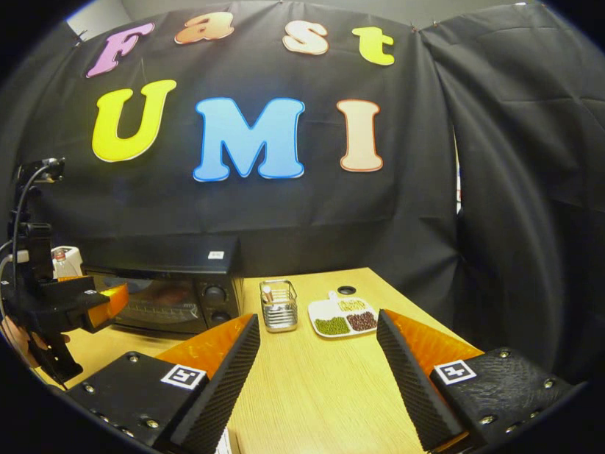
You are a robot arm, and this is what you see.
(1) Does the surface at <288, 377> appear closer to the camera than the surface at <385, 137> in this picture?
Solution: Yes
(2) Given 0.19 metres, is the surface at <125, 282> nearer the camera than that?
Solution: No
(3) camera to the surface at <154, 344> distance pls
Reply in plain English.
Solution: In this image, the depth of the surface at <154, 344> is roughly 0.359 metres.
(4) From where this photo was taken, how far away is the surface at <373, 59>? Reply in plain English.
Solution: Judging by eye, the surface at <373, 59> is 0.616 metres from the camera.
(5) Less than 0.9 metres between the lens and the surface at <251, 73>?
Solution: Yes
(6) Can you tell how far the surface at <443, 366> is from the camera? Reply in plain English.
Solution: From the viewpoint of this photo, the surface at <443, 366> is 0.065 metres away.
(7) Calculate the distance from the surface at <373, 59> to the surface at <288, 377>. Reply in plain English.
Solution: The estimated distance from the surface at <288, 377> to the surface at <373, 59> is 1.053 metres.
